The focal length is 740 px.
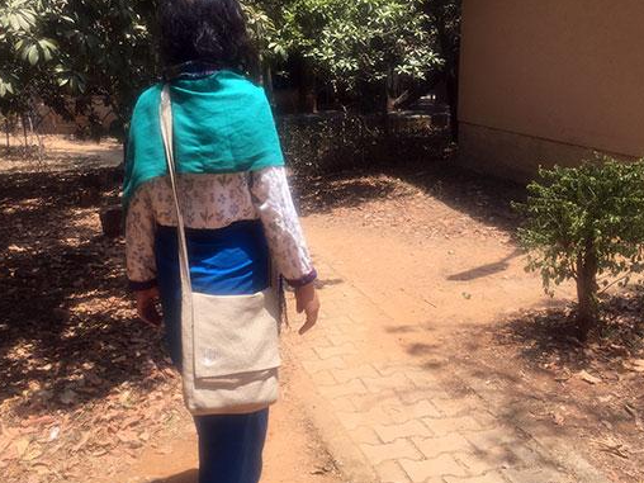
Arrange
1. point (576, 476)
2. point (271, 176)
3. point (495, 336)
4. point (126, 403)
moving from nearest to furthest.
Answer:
point (271, 176) → point (576, 476) → point (126, 403) → point (495, 336)

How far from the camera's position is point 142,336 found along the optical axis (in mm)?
4701

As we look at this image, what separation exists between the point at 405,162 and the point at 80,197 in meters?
4.98

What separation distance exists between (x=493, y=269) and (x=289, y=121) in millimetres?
5746

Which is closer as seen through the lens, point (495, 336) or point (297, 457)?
point (297, 457)

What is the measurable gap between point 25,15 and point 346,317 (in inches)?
111

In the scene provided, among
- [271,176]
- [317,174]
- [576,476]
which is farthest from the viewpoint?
[317,174]

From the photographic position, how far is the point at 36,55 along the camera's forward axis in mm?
3220

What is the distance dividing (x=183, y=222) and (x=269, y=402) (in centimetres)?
64

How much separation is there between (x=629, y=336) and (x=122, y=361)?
2947mm

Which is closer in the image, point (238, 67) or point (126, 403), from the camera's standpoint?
point (238, 67)

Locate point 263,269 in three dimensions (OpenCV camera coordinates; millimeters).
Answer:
(-189, 89, 2375)

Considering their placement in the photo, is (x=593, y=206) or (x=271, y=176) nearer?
(x=271, y=176)

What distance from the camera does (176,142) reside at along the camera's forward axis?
7.29ft

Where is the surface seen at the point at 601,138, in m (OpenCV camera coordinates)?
(2.83, -1.04, 7.63)

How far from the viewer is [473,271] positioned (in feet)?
20.1

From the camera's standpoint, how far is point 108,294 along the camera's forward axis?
221 inches

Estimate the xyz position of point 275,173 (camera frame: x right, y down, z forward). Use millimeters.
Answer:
(-141, -209, 2259)

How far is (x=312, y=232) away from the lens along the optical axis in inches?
311

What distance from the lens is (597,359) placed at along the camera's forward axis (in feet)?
13.7

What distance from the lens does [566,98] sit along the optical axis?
8.19m

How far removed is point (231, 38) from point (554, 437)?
232 centimetres

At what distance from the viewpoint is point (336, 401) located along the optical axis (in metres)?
3.84
